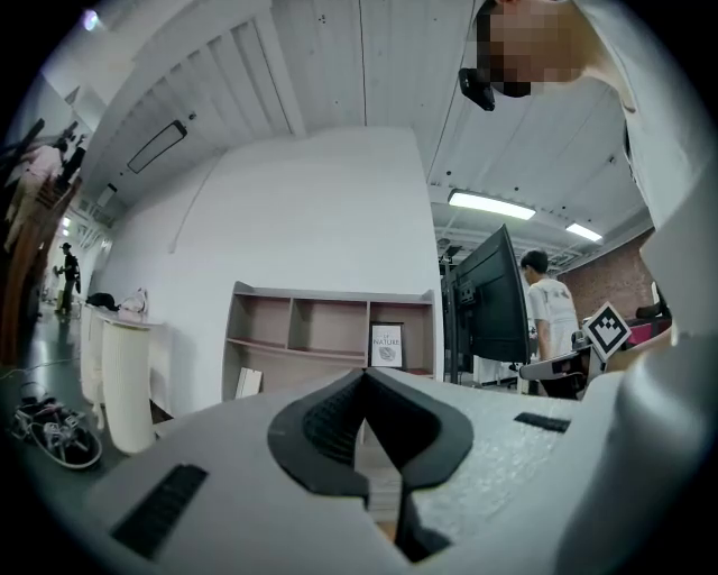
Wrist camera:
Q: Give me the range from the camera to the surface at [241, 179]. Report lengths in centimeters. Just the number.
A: 109.7
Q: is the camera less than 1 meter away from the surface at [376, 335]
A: yes
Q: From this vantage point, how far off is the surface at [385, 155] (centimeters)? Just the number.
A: 108.9
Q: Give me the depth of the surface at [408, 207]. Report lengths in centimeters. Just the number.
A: 93.7
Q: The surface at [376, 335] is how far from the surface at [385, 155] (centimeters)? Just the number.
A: 126.4
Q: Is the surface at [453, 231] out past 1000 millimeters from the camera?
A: yes
